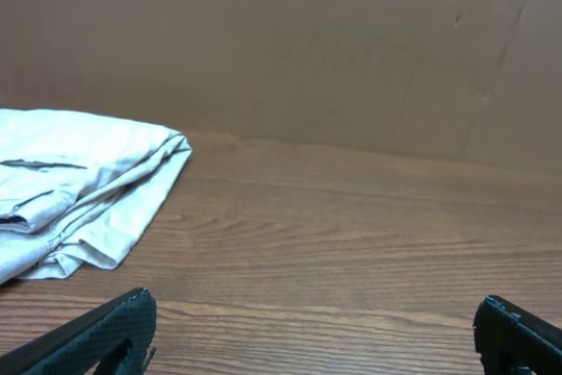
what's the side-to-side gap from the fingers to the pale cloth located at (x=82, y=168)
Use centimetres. 24.9 cm left
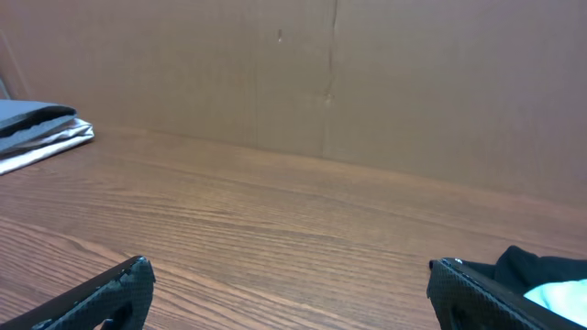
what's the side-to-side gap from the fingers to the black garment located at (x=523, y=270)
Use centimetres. 26.5 cm right
